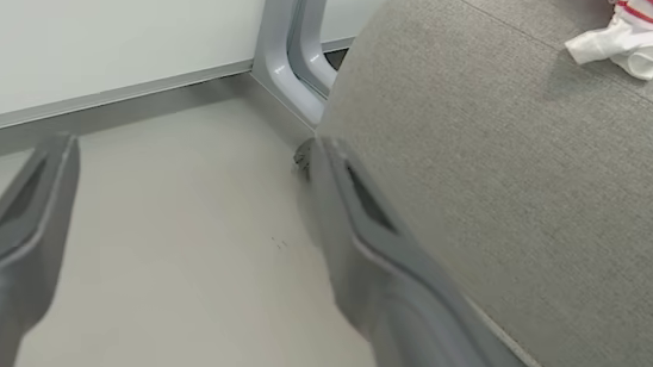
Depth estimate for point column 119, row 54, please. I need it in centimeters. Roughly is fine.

65 centimeters

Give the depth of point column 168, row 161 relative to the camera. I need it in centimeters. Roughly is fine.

72 centimeters

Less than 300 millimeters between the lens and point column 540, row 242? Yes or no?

no

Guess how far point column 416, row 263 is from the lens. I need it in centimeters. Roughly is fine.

8 centimeters

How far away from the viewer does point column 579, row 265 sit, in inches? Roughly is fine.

18 inches

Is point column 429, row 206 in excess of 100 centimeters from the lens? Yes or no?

no

